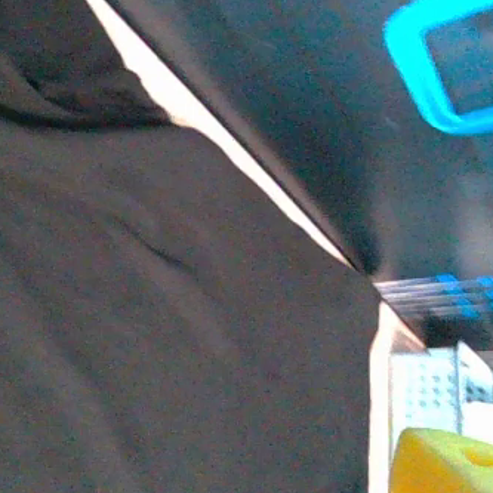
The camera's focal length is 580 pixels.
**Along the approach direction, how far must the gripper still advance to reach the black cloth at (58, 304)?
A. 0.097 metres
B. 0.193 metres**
B.

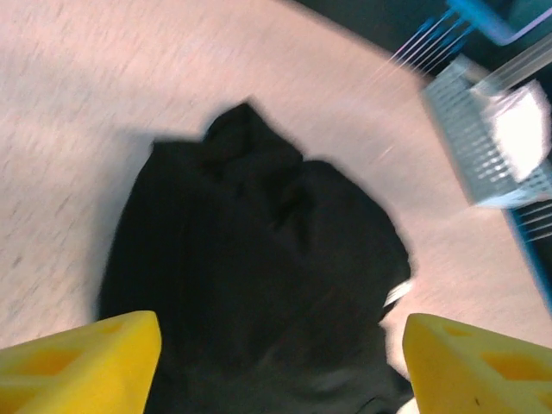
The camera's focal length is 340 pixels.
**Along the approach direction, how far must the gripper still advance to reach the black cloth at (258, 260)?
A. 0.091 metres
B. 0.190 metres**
A.

